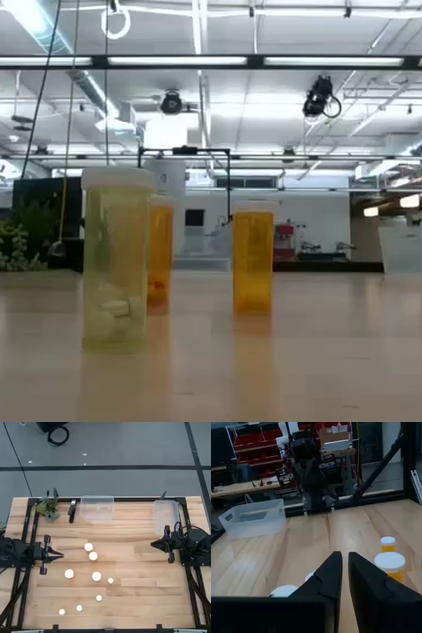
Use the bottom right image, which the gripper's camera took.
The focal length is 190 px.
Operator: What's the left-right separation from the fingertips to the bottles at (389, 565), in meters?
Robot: Right: 0.075 meters
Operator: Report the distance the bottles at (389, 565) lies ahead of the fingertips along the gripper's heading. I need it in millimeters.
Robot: 148 millimeters
